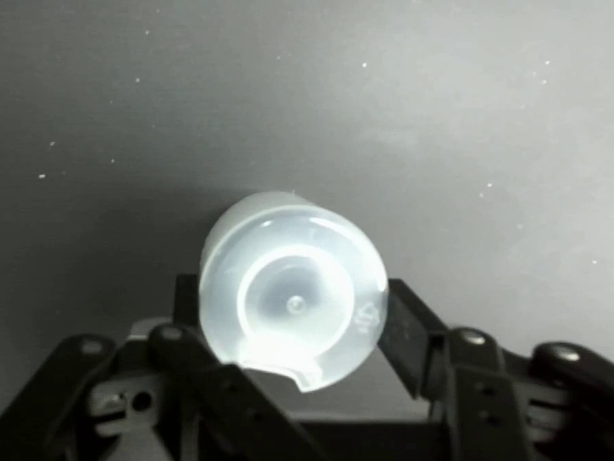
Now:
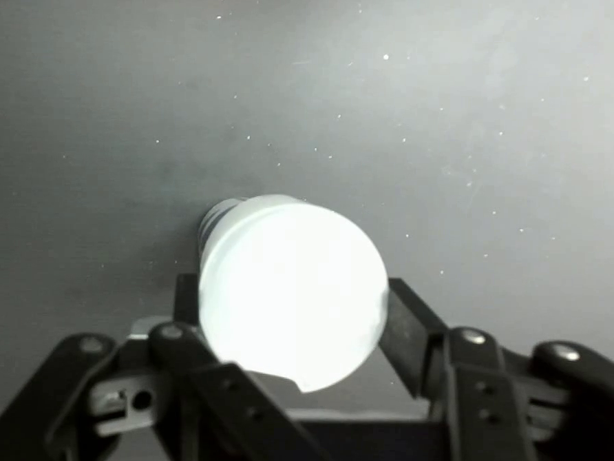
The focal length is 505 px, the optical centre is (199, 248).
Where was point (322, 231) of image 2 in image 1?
moved
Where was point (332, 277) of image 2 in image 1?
moved
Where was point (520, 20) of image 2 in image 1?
[564, 260]
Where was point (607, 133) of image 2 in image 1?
out of view
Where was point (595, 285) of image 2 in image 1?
out of view
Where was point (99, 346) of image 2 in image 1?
on the gripper
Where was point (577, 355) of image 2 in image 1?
on the gripper
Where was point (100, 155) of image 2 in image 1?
out of view
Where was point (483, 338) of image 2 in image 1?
on the gripper
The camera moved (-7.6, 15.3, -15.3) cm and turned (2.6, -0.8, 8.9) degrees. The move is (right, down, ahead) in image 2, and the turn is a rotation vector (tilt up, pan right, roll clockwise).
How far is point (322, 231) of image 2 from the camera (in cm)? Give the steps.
In image 1: it moved, so can't triangulate
Depth ≈ 15.6 cm
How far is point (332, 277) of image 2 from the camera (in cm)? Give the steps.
In image 1: it moved, so can't triangulate
Depth ≈ 15.7 cm
